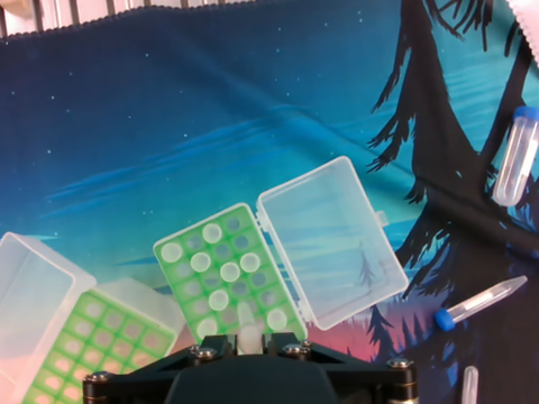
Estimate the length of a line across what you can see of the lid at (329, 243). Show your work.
Real size ≈ 15.9 cm
Edge pixels: (297, 177), (362, 310)
Size in the image = √((362 - 297)² + (310 - 177)²) = 148 px
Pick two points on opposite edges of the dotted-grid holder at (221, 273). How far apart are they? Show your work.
Real size ≈ 8.6 cm
Edge pixels: (181, 311), (276, 268)
Size in the image = √((276 - 181)² + (311 - 268)²) = 104 px
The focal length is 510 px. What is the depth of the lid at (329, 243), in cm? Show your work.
Distance from the camera = focal length × real size / size in the image = 510 × 15.9 / 148 = 54.8 cm
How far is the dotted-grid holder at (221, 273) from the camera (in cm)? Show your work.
Distance from the camera = focal length × real size / size in the image = 510 × 8.6 / 104 = 42.2 cm
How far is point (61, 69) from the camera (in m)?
0.55
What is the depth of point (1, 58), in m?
0.55
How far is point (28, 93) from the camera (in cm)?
55.1
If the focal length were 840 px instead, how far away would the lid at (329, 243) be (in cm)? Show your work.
Distance from the camera = focal length × real size / size in the image = 840 × 15.9 / 148 = 90.2 cm
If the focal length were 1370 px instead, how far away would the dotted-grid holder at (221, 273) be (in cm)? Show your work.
Distance from the camera = focal length × real size / size in the image = 1370 × 8.6 / 104 = 113.3 cm
